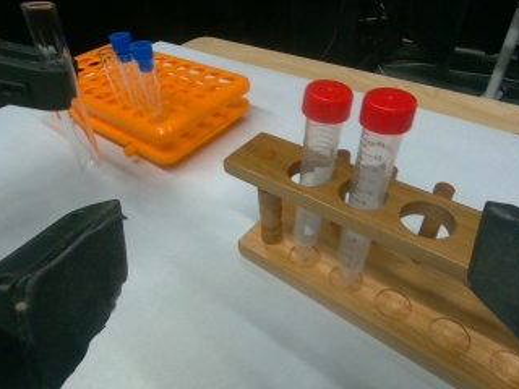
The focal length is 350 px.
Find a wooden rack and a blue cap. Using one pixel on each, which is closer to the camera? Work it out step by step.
Wooden rack: at (411, 302), depth: about 19.9 cm
Blue cap: at (140, 47), depth: about 26.6 cm
Compare the depths: 19.9 < 26.6
Closer to the camera: wooden rack
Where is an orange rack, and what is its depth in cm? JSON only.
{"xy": [205, 89], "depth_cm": 35.1}
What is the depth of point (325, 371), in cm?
18.9
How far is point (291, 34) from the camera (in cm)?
154.0
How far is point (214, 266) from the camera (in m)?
0.248
